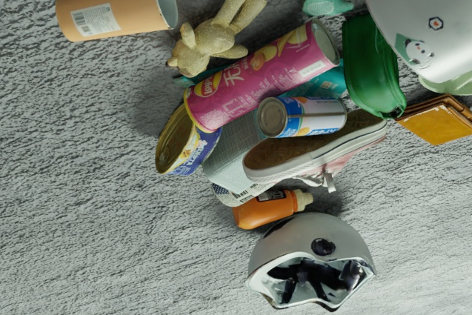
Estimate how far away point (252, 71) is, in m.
0.876
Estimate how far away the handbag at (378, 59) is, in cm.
91.8
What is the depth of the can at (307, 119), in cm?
92.3
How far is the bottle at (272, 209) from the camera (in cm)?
125.1
